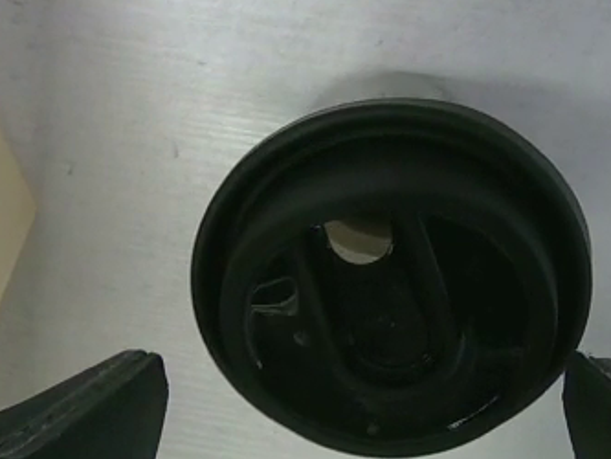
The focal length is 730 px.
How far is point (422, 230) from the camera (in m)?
0.142
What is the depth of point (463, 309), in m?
0.150
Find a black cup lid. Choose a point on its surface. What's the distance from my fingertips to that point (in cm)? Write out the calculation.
Where the fingertips would meet: pixel (350, 331), depth ≈ 14.9 cm
Black cup lid: pixel (391, 276), depth ≈ 15.0 cm
Forward = object depth - fingertip depth = 15.0 - 14.9 = 0.1 cm
Right of the fingertips ≈ 0.8 cm
Down from the fingertips ≈ -1.1 cm
Straight-line distance = sqrt(forward^2 + right^2 + down^2) = sqrt(0.1^2 + 0.8^2 + (-1.1)^2) = 1.4 cm
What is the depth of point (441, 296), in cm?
14.7
